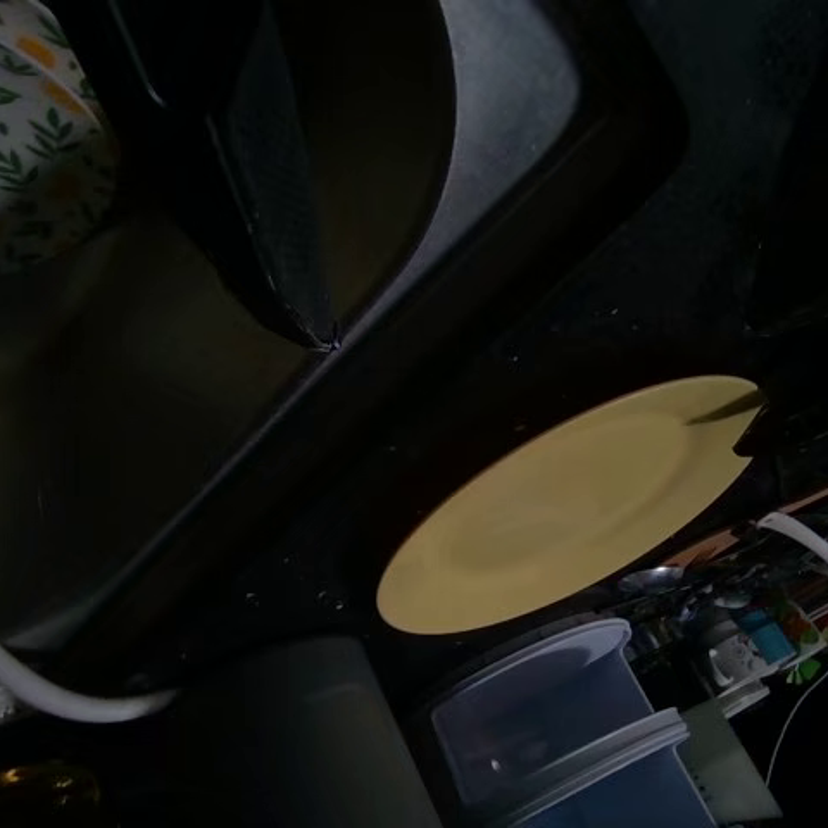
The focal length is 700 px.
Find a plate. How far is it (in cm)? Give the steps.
Pixel: (608, 483)
Opposite edges: (382, 615), (744, 408)
Apparent size = √((744 − 382)² + (615 − 408)²) = 417 px
Physical size ≈ 16.9 cm
Depth = focal length × physical size / apparent size = 700 × 16.9 / 417 = 28.4 cm
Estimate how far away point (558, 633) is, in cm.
42.0
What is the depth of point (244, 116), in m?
0.066
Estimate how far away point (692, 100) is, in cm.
16.8
